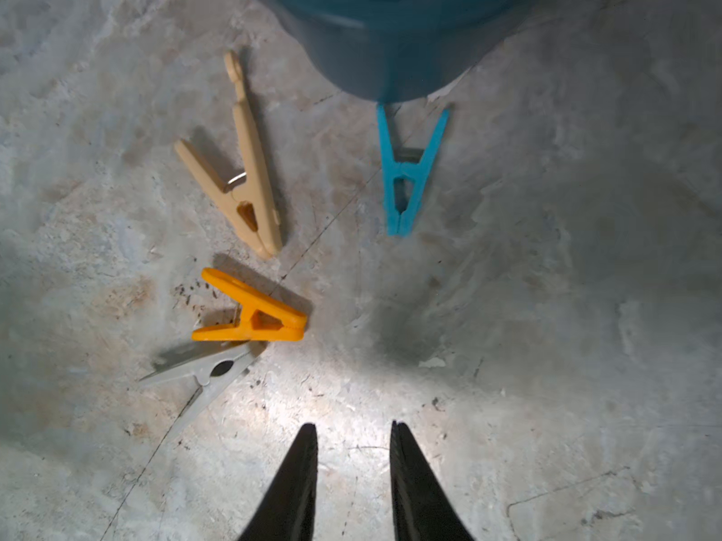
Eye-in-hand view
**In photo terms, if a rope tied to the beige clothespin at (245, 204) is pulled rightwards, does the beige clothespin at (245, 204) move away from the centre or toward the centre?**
toward the centre

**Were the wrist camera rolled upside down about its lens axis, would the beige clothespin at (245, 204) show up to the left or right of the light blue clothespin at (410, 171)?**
right

